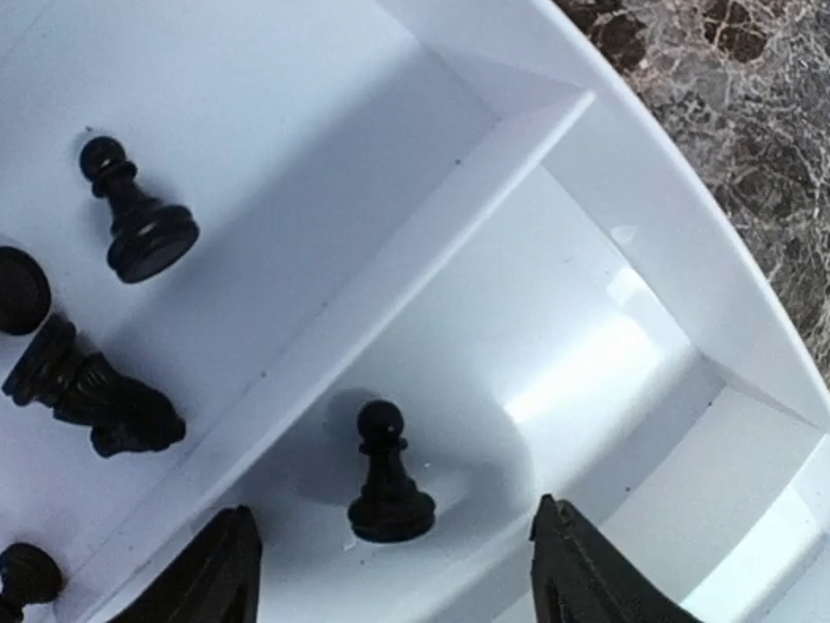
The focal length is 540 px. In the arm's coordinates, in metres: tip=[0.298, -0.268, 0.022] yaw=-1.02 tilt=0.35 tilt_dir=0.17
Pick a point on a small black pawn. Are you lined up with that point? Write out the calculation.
Small black pawn: at (391, 513)
Spot straight below the gripper: (396, 532)
Error right in the picture ~ -0.001 m
Error up in the picture ~ 0.008 m
Picture right, in the arm's axes = (cos(yaw), sin(yaw)) = (cos(-1.02), sin(-1.02)) = (0.523, -0.852)
Picture up, in the arm's axes = (-sin(yaw), cos(yaw)) = (0.852, 0.523)
Move = error right * picture right + error up * picture up = -0.001 * (0.523, -0.852) + 0.008 * (0.852, 0.523) = (0.006, 0.005) m
New position = tip + move = (0.298, -0.268) + (0.006, 0.005) = (0.304, -0.263) m
Distance to move = sqrt(0.006**2 + 0.005**2) = 0.008 m
Lined up (within 0.02 m)? 0.008 < 0.02, so yes
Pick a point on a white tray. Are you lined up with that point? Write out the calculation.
White tray: at (282, 18)
Spot straight below the gripper: (396, 532)
Error right in the picture ~ -0.017 m
Error up in the picture ~ 0.093 m
Picture right, in the arm's axes = (cos(yaw), sin(yaw)) = (cos(-1.02), sin(-1.02)) = (0.523, -0.852)
Picture up, in the arm's axes = (-sin(yaw), cos(yaw)) = (0.852, 0.523)
Move = error right * picture right + error up * picture up = -0.017 * (0.523, -0.852) + 0.093 * (0.852, 0.523) = (0.070, 0.063) m
New position = tip + move = (0.298, -0.268) + (0.070, 0.063) = (0.368, -0.205) m
Distance to move = sqrt(0.070**2 + 0.063**2) = 0.094 m
Lined up (within 0.02 m)? 0.094 >= 0.02, so no
